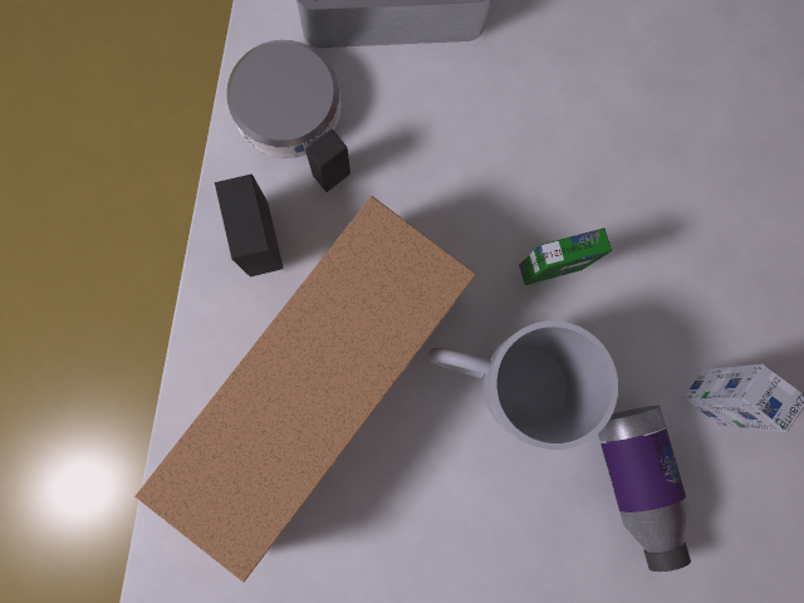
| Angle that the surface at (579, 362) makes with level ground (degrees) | 85 |
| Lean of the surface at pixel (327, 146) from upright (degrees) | 90 |
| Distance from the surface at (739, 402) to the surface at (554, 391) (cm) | 13.3 |
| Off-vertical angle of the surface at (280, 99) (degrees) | 90 |
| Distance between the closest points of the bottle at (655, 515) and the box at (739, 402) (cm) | 2.9 |
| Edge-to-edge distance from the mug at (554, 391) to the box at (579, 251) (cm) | 3.7 |
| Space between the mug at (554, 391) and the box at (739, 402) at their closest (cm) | 7.9 |
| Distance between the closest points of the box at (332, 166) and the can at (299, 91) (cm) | 1.3 |
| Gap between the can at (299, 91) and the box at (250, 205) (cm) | 3.6 |
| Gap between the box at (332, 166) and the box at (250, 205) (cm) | 4.1 |
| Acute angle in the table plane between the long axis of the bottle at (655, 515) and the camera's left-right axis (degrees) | 76 |
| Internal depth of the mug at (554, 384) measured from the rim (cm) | 9.1 |
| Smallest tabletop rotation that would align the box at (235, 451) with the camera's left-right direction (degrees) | 53 |
